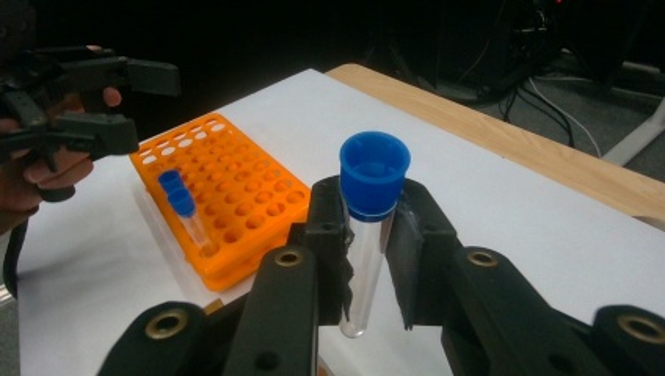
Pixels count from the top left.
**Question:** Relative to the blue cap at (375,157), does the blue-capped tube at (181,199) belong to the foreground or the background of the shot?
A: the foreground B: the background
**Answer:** B

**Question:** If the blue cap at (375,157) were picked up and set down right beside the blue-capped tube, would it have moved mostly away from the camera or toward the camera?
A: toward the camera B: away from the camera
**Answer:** B

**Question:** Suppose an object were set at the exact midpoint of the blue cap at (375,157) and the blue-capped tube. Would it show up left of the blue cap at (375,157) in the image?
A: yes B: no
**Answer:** A

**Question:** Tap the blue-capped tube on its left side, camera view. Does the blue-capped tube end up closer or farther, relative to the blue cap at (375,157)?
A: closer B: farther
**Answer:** A

